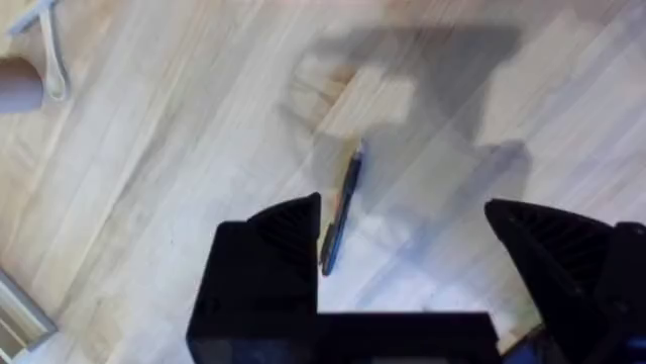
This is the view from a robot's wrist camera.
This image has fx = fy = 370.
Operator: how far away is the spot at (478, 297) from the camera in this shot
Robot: The spot at (478, 297) sits about 14.1 inches away.
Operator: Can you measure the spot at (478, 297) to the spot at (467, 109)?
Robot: Best guess: 7.1 inches.
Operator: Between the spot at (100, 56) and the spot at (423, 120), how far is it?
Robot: Estimated: 13.1 inches.
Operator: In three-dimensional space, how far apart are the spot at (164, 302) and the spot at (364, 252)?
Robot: Straight line: 9.9 inches.
